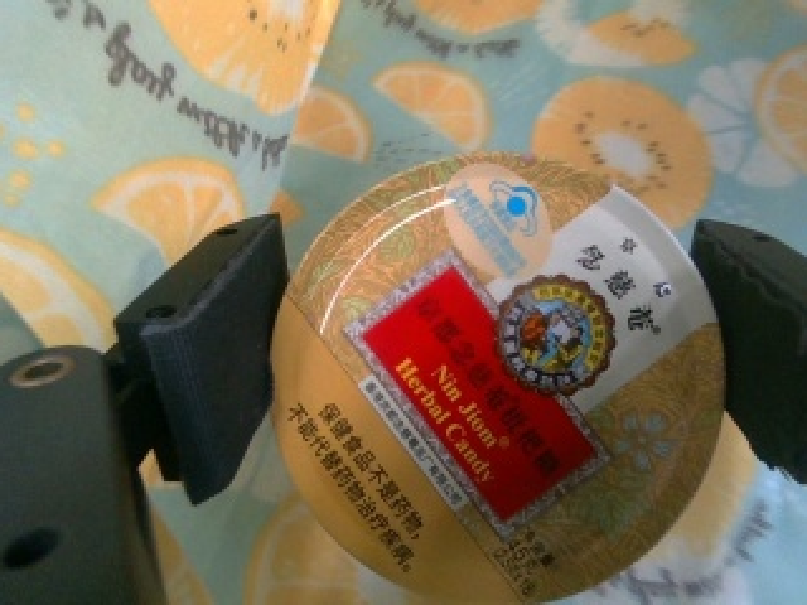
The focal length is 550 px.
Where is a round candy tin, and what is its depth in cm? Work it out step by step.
Location: (498, 351)
Endpoints: (276, 378), (722, 378)
Size in the image = 722 - 276 = 446 px
Physical size ≈ 6.3 cm
Distance = focal length × physical size / size in the image = 550 × 6.3 / 446 = 7.8 cm
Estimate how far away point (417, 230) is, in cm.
7.5
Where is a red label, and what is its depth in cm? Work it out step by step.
Location: (518, 444)
Endpoints: (407, 301), (550, 487)
Size in the image = √((550 - 407)² + (487 - 301)²) = 235 px
Physical size ≈ 3.2 cm
Distance = focal length × physical size / size in the image = 550 × 3.2 / 235 = 7.5 cm
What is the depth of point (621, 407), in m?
0.075
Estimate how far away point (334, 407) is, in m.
0.077
